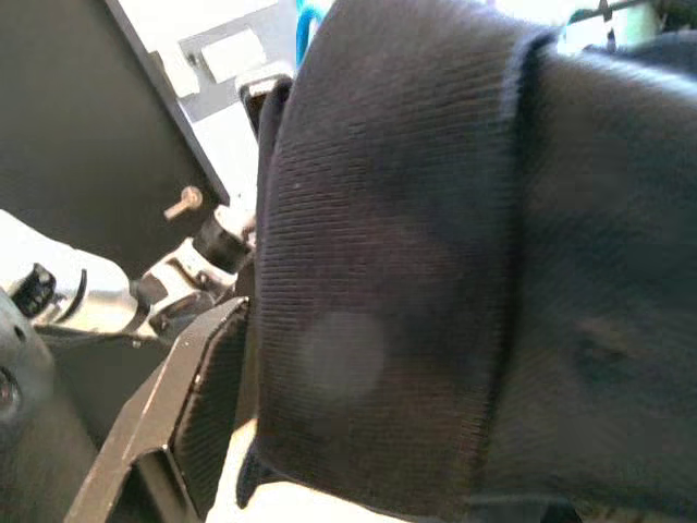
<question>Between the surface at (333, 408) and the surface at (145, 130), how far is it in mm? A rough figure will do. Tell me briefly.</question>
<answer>The real-world distance between the surface at (145, 130) and the surface at (333, 408) is approximately 947 millimeters.</answer>
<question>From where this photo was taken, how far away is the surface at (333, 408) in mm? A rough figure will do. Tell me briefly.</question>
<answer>The estimated depth of the surface at (333, 408) from the camera is 86 millimeters.</answer>
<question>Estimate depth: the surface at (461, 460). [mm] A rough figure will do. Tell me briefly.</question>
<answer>Seen from the camera, the surface at (461, 460) lies at a depth of 77 millimeters.</answer>
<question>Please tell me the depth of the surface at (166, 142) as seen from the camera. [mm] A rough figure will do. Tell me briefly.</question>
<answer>The depth of the surface at (166, 142) is 905 millimeters.</answer>
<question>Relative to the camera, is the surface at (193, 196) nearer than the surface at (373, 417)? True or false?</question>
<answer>False</answer>
